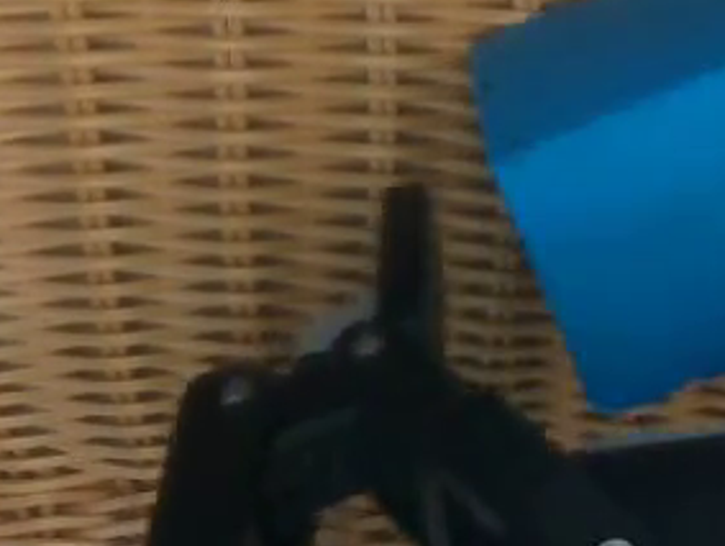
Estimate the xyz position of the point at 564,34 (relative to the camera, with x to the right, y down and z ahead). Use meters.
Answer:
(0.032, -0.037, 0.249)

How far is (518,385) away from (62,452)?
3.63 inches

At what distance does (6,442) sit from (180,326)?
0.145 feet

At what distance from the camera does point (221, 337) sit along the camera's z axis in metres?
0.303

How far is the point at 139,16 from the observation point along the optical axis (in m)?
0.271

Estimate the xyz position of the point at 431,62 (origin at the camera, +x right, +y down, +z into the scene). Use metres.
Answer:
(0.012, -0.036, 0.275)

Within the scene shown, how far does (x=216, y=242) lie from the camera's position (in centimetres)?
29.1

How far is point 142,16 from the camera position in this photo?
0.888 feet

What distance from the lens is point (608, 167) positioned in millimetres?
218

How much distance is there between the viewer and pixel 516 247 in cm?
29.1

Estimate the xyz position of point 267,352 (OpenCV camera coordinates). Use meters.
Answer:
(-0.018, 0.015, 0.302)

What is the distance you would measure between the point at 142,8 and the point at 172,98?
0.64 inches

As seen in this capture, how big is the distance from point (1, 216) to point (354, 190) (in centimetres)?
6.3

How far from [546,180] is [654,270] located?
0.021 metres

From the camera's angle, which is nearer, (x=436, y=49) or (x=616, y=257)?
(x=616, y=257)

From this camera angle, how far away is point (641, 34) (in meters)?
0.234

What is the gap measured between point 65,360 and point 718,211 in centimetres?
13.9

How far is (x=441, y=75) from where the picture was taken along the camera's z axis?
27.6 cm

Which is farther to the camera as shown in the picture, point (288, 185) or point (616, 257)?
point (288, 185)

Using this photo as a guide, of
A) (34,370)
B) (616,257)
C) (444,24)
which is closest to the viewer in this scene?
(616,257)

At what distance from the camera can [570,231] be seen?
0.733 feet

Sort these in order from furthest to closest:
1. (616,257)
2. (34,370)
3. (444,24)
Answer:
(34,370)
(444,24)
(616,257)
